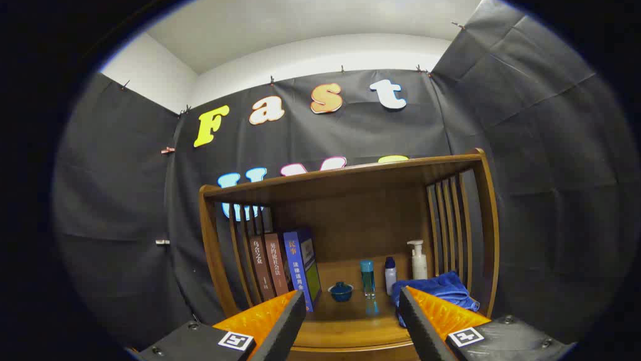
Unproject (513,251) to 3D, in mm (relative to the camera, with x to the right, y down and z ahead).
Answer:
(870, 339, 556)

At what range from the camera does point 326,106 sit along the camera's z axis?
122.8 cm

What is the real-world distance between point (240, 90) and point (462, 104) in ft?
5.347

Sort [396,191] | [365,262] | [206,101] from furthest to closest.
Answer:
1. [206,101]
2. [396,191]
3. [365,262]

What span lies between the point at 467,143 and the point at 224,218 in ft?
4.852

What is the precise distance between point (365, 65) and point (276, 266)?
5.574 ft

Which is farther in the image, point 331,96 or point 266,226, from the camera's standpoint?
point 331,96

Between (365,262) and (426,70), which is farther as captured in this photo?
(426,70)

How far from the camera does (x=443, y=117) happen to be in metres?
1.087

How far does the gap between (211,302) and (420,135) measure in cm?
177.3

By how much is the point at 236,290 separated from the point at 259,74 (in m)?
1.849

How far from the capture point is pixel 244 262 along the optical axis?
1.570 feet

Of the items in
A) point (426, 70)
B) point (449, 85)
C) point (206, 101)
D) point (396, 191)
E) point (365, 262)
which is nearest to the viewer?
point (365, 262)

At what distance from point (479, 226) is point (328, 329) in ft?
2.827

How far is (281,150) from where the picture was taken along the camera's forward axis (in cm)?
115.9

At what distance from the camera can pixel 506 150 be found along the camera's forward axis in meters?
0.652

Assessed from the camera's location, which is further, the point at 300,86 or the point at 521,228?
the point at 300,86

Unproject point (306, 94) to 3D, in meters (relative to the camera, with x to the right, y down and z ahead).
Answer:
(-0.113, -0.676, 1.291)

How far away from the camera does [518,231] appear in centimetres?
55.0

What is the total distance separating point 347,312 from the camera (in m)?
0.425

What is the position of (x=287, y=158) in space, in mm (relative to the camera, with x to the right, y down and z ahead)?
(-187, -145, 1139)

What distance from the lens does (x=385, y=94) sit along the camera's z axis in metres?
1.216

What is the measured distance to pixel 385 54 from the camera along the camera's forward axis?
57.25 inches
